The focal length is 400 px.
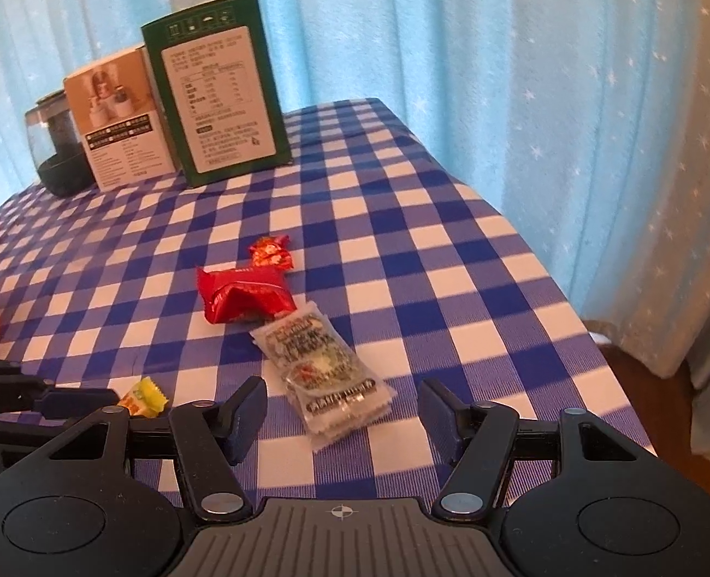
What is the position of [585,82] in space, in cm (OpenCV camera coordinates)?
(40.9, -36.1, 57.0)

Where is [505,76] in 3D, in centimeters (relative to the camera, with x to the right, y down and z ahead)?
(26.9, -37.4, 62.0)

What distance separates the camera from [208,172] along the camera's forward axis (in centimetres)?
43.5

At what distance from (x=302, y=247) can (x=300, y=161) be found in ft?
0.580

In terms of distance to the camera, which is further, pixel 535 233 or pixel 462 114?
pixel 535 233

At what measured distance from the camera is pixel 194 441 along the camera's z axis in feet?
0.245

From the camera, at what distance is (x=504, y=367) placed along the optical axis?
0.211m

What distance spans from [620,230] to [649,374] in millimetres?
512

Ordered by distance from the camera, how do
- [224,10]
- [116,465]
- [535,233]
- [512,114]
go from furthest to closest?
[535,233]
[512,114]
[224,10]
[116,465]

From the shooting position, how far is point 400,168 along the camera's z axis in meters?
0.392

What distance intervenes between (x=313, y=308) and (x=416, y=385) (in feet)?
0.245

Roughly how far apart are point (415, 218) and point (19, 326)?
382mm

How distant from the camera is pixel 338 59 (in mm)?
621

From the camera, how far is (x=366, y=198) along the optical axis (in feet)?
1.172

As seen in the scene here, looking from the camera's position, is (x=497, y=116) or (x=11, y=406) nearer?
(x=11, y=406)

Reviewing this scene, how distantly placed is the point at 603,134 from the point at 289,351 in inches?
28.99

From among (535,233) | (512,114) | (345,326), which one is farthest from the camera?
(535,233)

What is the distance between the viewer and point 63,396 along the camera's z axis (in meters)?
0.177

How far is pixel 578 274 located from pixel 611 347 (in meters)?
0.388

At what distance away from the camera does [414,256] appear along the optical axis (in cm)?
29.5

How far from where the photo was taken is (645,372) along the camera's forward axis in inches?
39.11

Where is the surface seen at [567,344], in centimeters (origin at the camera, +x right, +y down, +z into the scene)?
(12.4, 3.3, 21.4)
